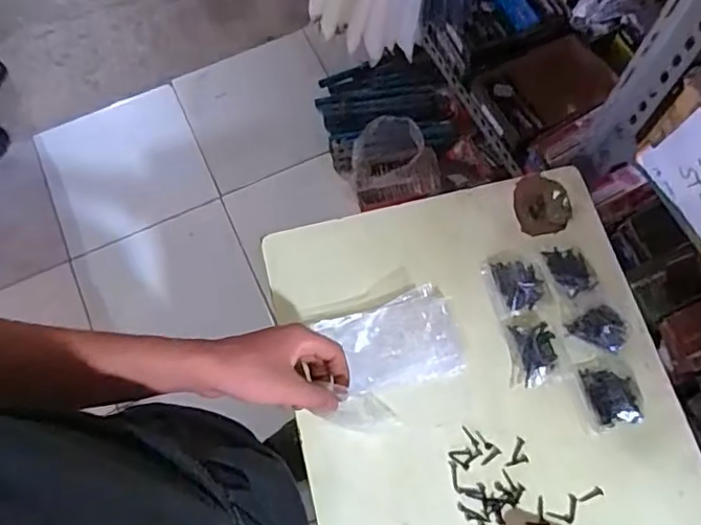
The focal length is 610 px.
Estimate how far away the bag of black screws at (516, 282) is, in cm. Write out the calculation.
Opposite edges: (503, 252), (524, 312)
Real size ~ 7.1 cm
Size in pixels = sqrt((524 - 503)**2 + (312 - 252)**2) = 64 px
Depth = focal length * real size / size in pixels = 610 * 7.1 / 64 = 67.7 cm
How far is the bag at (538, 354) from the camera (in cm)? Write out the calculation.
Opposite edges: (529, 311), (540, 385)
Real size ~ 8.2 cm
Size in pixels = sqrt((540 - 529)**2 + (385 - 311)**2) = 75 px
Depth = focal length * real size / size in pixels = 610 * 8.2 / 75 = 66.7 cm
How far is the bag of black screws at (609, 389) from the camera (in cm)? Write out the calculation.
Opposite edges: (598, 357), (622, 423)
Real size ~ 7.4 cm
Size in pixels = sqrt((622 - 598)**2 + (423 - 357)**2) = 70 px
Depth = focal length * real size / size in pixels = 610 * 7.4 / 70 = 64.5 cm
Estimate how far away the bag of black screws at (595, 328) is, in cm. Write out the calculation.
Opposite edges: (565, 323), (620, 349)
Real size ~ 6.6 cm
Size in pixels = sqrt((620 - 565)**2 + (349 - 323)**2) = 61 px
Depth = focal length * real size / size in pixels = 610 * 6.6 / 61 = 66.0 cm
